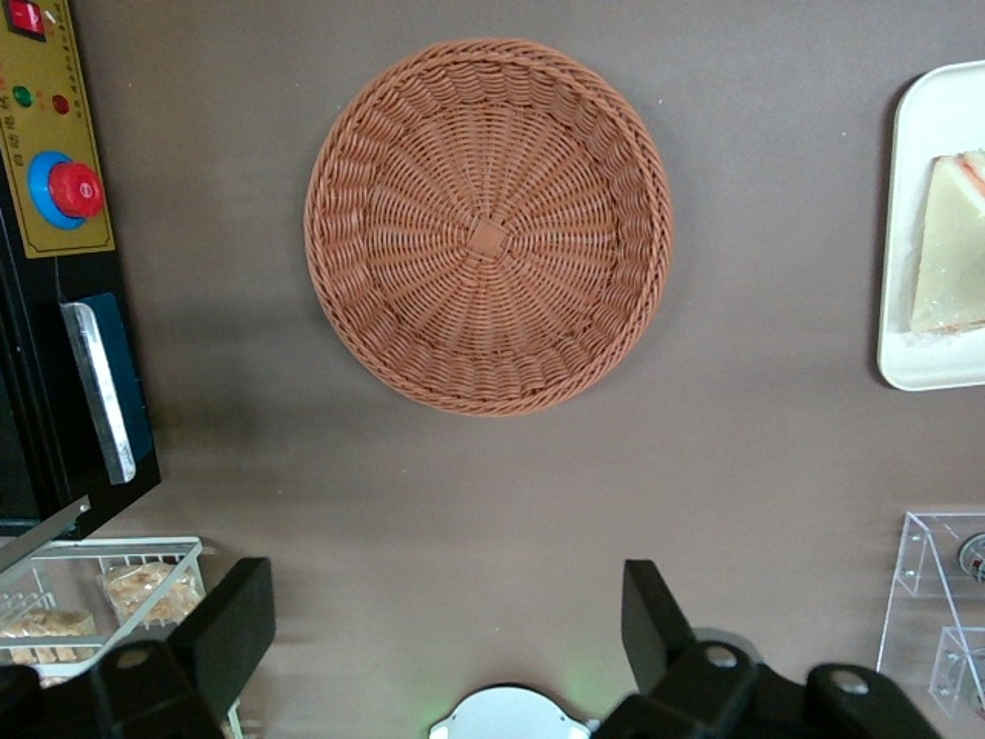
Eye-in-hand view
[request] Across the image, toward the tray at (942, 111), which way does the reddish-brown woven basket at (487, 214) need to go? Left or right?
[reply] Right.
[request] Hey, can you tell me if the reddish-brown woven basket at (487, 214) is narrower than 21 cm?
[reply] No.
